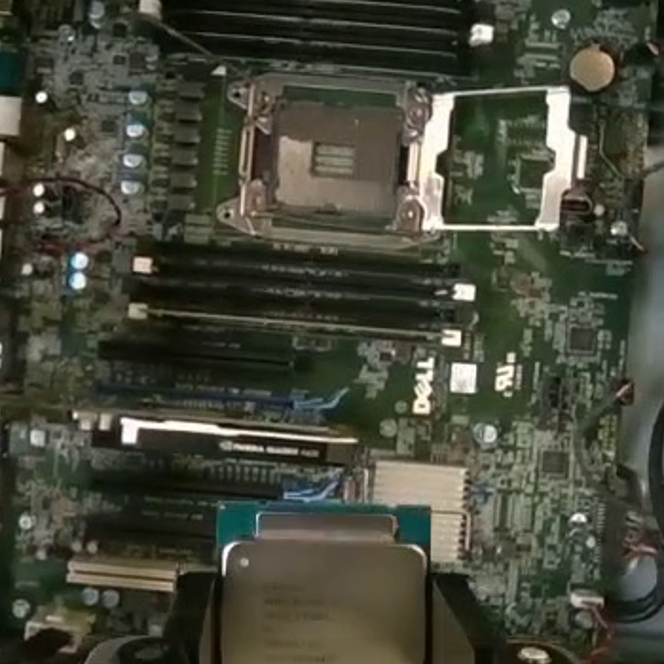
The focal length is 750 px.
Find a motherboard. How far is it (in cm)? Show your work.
Pixel: (325, 234)
Edges: (6, 291), (627, 327)
Size in the image = √((627 − 6)² + (327 − 291)²) = 622 px
Physical size ≈ 29.0 cm
Depth = focal length × physical size ÷ size in the image = 750 × 29.0 ÷ 622 = 35.0 cm
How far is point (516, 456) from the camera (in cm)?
35.0
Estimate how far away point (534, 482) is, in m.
0.351
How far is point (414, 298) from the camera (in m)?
0.344
